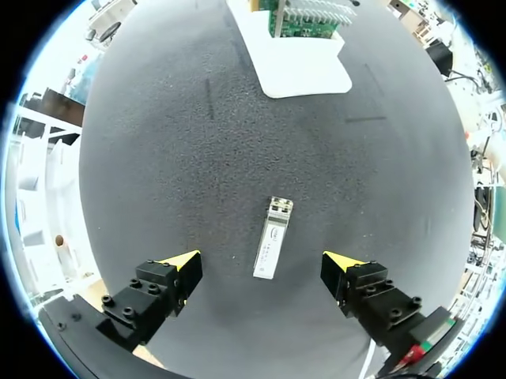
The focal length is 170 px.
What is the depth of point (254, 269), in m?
0.111
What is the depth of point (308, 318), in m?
0.115
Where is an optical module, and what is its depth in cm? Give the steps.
Pixel: (271, 236)
Edge pixels: (261, 235), (282, 241)
Span in the image = sqrt((282 - 261)^2 + (241 - 235)^2) = 22 px
Physical span: about 1.4 cm
Distance = focal length * physical span / span in the image = 170 * 1.4 / 22 = 10.8 cm
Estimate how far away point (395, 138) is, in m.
0.114
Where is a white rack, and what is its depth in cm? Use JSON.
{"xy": [304, 72], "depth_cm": 10.8}
